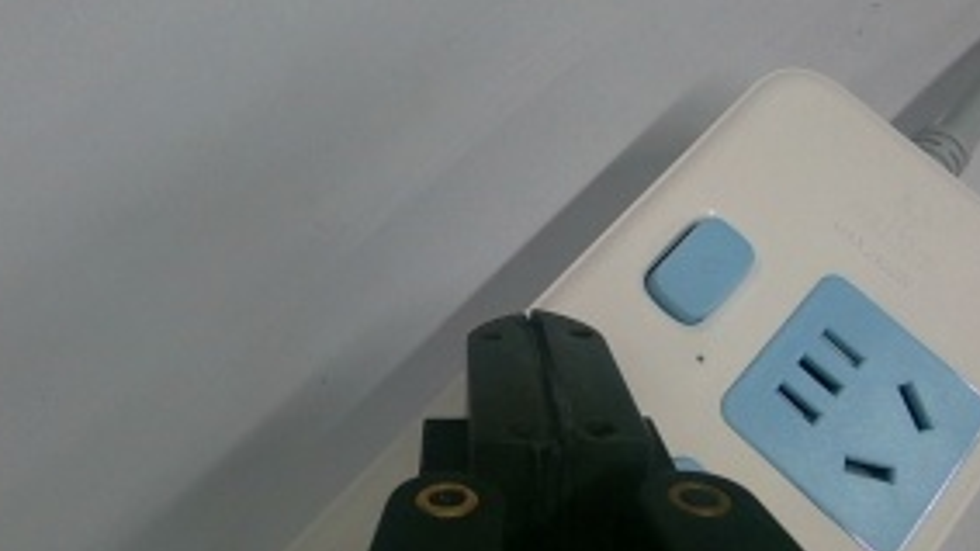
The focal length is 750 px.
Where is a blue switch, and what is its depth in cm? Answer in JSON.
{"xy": [701, 268], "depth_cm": 12.2}
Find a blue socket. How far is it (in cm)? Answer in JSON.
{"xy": [857, 410], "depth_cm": 11.7}
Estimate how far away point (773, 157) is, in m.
0.131
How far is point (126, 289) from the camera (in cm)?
14.2
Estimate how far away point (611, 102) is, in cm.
16.5
